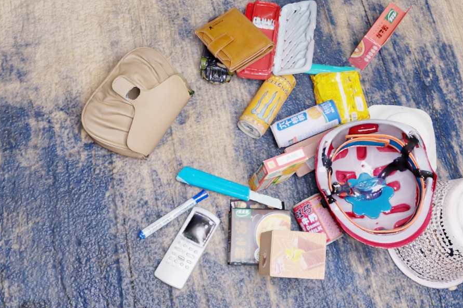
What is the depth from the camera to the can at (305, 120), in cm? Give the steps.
Opposite edges: (274, 137), (338, 110)
True span across the view ≈ 13.7 cm
Span in pixels = √((338 - 274)² + (137 - 110)²) = 69 px
Focal length ≈ 480 px
Depth = focal length · true span / span in pixels = 480 · 13.7 / 69 = 95.3 cm
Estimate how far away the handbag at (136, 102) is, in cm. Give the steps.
Opposite edges: (165, 57), (102, 147)
True span across the view ≈ 20.3 cm
Span in pixels = √((165 - 102)² + (147 - 57)²) = 110 px
Depth = focal length · true span / span in pixels = 480 · 20.3 / 110 = 88.6 cm
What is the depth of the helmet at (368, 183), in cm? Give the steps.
Opposite edges: (375, 119), (375, 246)
True span across the view ≈ 23.7 cm
Span in pixels = 246 - 119 = 127 px
Depth = focal length · true span / span in pixels = 480 · 23.7 / 127 = 89.6 cm
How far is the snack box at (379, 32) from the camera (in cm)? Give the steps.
Opposite edges: (399, 7), (354, 66)
True span across the view ≈ 15.8 cm
Span in pixels = √((399 - 354)² + (66 - 7)²) = 74 px
Depth = focal length · true span / span in pixels = 480 · 15.8 / 74 = 102.5 cm
